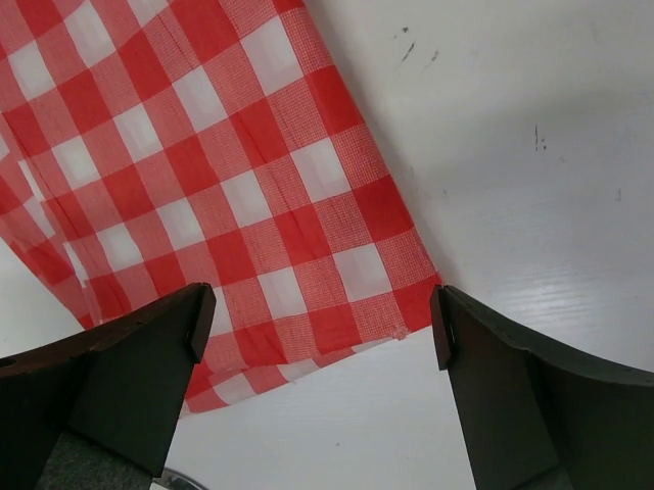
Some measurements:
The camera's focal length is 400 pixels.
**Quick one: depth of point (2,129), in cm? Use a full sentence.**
Point (2,129) appears at a camera distance of 28.1 centimetres.

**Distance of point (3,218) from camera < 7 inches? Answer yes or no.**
no

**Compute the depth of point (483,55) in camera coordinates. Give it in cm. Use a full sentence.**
From the lens, point (483,55) is about 21.1 centimetres away.

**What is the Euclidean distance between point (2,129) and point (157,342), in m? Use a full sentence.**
The direct distance between point (2,129) and point (157,342) works out to 0.276 metres.

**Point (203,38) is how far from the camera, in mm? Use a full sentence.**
Point (203,38) is at a depth of 230 millimetres.

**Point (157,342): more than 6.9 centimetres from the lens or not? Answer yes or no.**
yes

